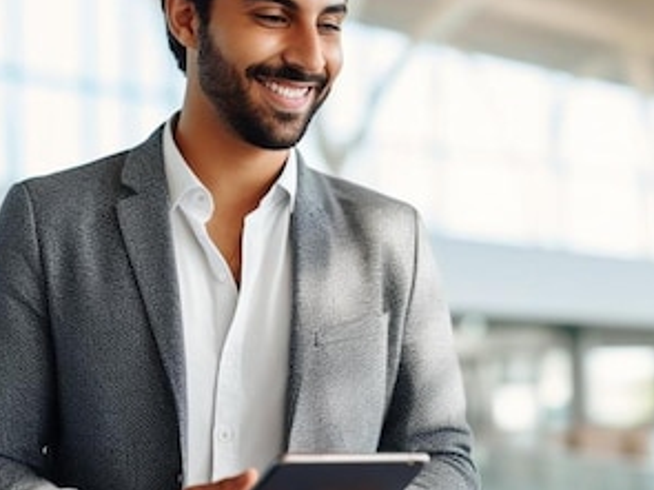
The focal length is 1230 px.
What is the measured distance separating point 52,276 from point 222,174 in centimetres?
35

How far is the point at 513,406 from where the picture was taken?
3228cm

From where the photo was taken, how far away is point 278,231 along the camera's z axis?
217cm

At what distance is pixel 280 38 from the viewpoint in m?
2.04

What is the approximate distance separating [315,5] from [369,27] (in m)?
26.1

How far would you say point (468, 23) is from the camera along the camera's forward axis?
1181 inches

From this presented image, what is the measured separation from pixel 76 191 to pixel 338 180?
487mm

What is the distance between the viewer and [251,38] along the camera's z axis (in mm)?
2039

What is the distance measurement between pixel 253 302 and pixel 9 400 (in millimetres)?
421

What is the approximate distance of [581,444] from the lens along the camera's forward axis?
2902 centimetres

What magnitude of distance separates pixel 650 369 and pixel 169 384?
33.6 metres

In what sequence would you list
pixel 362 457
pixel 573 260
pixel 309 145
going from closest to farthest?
pixel 362 457
pixel 309 145
pixel 573 260

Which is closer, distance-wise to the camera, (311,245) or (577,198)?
(311,245)

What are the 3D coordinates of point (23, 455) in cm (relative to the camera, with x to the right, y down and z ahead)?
(-47, 33, 195)

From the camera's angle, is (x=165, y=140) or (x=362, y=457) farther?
(x=165, y=140)

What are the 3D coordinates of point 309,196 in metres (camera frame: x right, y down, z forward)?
(-0.03, -0.08, 2.17)

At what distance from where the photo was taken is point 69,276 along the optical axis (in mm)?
2018

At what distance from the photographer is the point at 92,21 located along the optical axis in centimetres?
2196

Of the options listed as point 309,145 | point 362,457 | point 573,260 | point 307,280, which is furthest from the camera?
point 573,260

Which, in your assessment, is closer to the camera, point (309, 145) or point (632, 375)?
point (309, 145)

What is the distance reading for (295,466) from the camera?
62.9 inches

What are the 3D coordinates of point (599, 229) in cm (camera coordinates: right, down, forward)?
(743, -44, 3316)

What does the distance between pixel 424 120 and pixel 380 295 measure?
28888 mm
